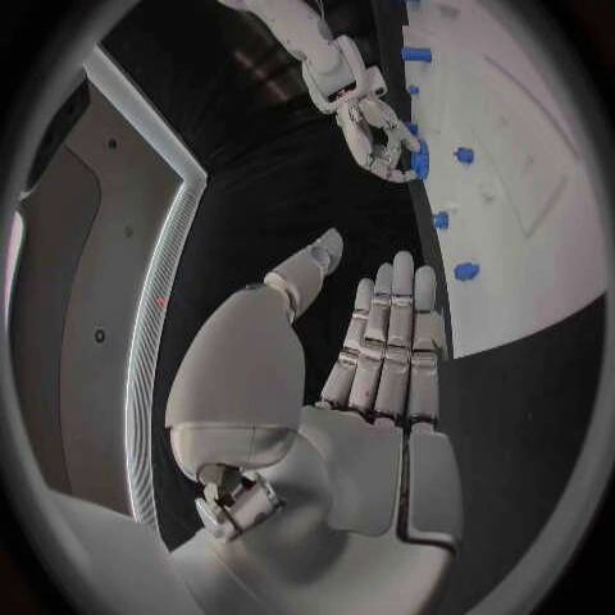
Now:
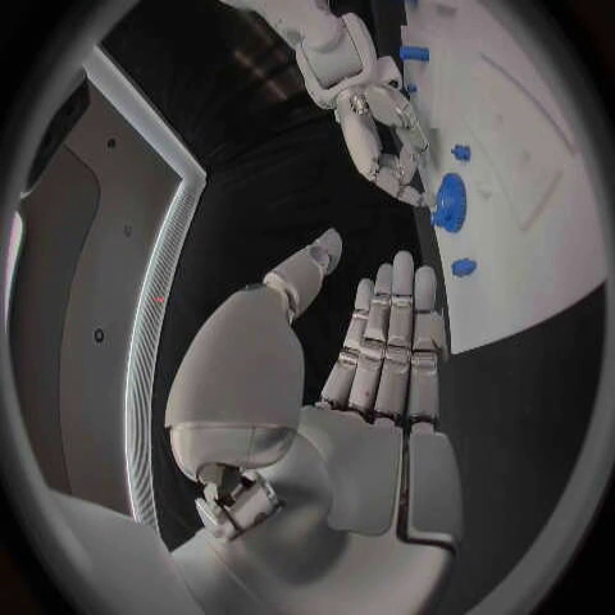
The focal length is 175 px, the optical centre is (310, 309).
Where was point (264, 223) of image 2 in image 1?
[265, 224]
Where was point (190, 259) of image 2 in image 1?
[190, 260]
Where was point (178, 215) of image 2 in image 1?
[179, 216]
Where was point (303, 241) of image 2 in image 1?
[303, 241]
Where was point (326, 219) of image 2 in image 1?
[326, 220]
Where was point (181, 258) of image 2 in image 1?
[182, 258]
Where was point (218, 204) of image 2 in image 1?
[219, 204]
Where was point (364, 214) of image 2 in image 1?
[365, 215]
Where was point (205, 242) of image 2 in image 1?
[206, 243]
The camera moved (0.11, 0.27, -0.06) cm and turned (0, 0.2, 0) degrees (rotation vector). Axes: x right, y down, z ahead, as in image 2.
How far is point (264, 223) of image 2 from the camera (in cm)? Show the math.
In image 1: (265, 224)
Lens distortion: too large to triangulate
Estimated depth ≈ 98.7 cm
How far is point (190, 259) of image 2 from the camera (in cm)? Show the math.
In image 1: (190, 260)
Lens distortion: too large to triangulate
Estimated depth ≈ 121.6 cm
